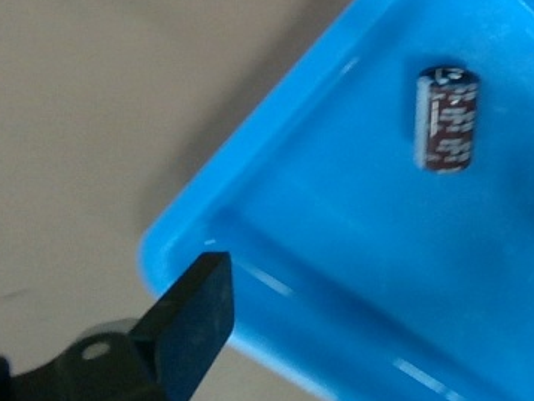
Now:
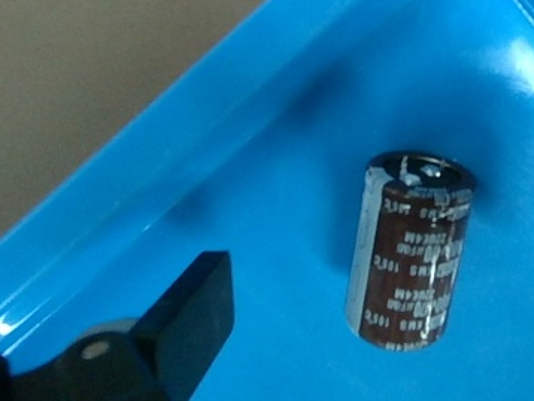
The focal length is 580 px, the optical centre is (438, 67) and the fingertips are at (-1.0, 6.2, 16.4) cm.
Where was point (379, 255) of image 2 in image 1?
[429, 123]
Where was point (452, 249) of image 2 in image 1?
[470, 116]
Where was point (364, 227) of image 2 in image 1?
[420, 109]
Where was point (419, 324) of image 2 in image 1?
[455, 158]
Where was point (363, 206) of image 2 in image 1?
[417, 98]
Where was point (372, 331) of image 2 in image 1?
[429, 164]
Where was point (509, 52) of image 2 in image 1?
[491, 3]
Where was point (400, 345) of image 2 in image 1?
[446, 170]
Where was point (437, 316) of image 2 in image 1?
[465, 153]
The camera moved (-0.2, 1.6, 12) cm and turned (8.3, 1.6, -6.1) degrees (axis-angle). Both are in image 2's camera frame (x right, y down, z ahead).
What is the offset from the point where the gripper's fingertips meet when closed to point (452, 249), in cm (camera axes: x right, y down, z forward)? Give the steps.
In image 1: (470, 116)
Lens distortion: small
Corrected for the turn = (470, 116) rotated by (-8.3, -1.6, 6.1) degrees = (444, 204)
Parallax in y = 204 - 249 = -45 px
Pixels from centre = 204 - 67 = 137 px
Depth = (focal length × move down - pixels from centre × move ahead) / parallax = (580 × 1.6 - 137 × 12) / (-45) = (928 - 1644) / (-45) = -716 / (-45) = 15.9 cm
Right of the camera = (x - centre x) × depth / focal length = (452 - 438) × 15.9 / 580 = 0.4 cm
Down from the camera = (y - centre y) × depth / focal length = (249 - 67) × 15.9 / 580 = 5.0 cm
Offset = (right, down, depth) - fingertips = (0.4, 5.0, 15.9) - (-1.0, 6.2, 16.4) = (1.4, -1.2, -0.5) cm
Between the fingers? maybe
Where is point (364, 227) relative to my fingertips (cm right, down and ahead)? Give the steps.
In image 1: (420, 109)
Lens distortion: small, but the parallax is too slight for a reliable depth
Estimated depth ≈ 15.0 cm
Right of the camera = (x - centre x) × depth / focal length = (364 - 438) × 15.0 / 580 = -1.9 cm
Down from the camera = (y - centre y) × depth / focal length = (227 - 67) × 15.0 / 580 = 4.1 cm
Offset = (right, down, depth) - fingertips = (-1.9, 4.1, 15.0) - (-1.0, 6.2, 16.4) = (-0.9, -2.1, -1.4) cm
Between the fingers? no
